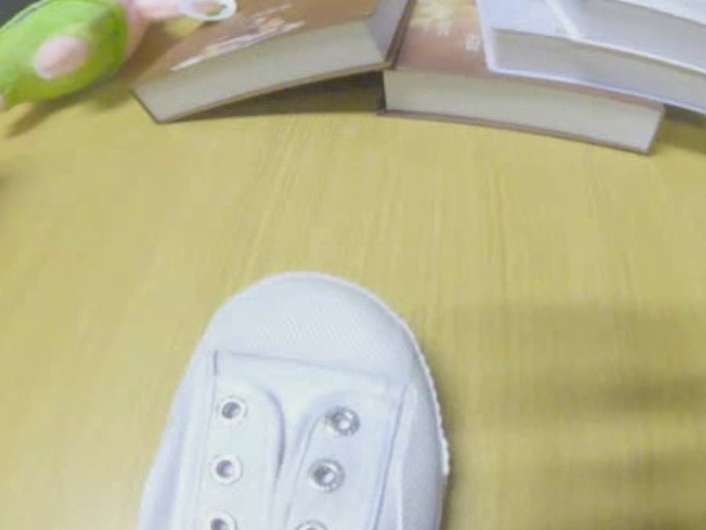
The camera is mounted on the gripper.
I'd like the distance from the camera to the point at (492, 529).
6.6 in
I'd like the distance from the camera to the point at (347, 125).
12.8 in
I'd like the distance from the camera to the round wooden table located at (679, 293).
8.9 in
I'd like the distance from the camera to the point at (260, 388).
6.4 in
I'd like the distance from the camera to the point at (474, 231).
10.2 in
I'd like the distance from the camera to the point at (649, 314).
8.6 in
